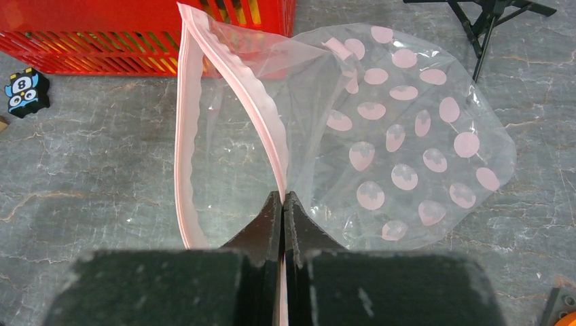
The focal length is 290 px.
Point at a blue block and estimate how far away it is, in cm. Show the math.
Location: (28, 92)
Opposite edges: (19, 73), (35, 113)
Apparent size = √((35 − 19)² + (113 − 73)²) = 43 px
Actual size ≈ 6.7 cm
Depth = focal length × actual size / apparent size = 290 × 6.7 / 43 = 45.2 cm
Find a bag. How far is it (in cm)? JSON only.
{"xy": [407, 136], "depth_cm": 34.9}
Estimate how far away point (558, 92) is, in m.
0.35
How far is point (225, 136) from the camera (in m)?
0.39
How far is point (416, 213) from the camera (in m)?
0.33
